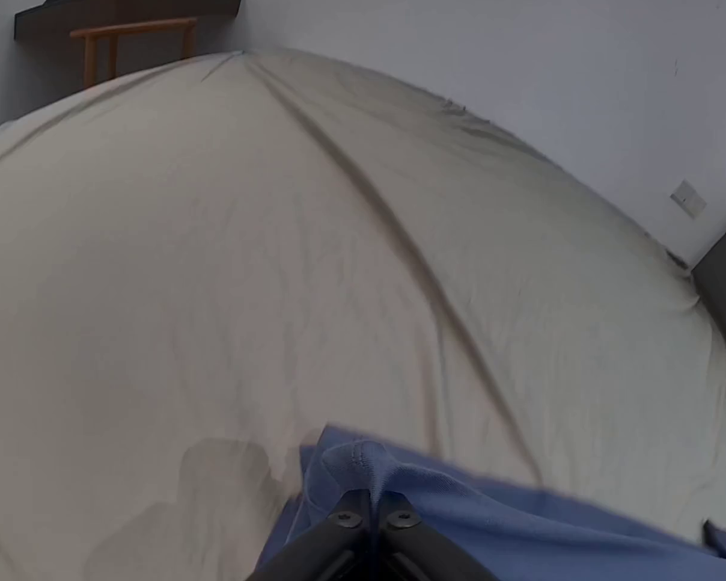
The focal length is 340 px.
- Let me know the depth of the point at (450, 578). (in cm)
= 5.2
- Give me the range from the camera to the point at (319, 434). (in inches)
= 7.9
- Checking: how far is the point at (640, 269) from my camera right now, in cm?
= 70.2
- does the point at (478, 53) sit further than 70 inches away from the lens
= no
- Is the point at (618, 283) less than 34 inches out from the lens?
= yes
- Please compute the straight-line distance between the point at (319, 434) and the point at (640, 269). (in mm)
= 916
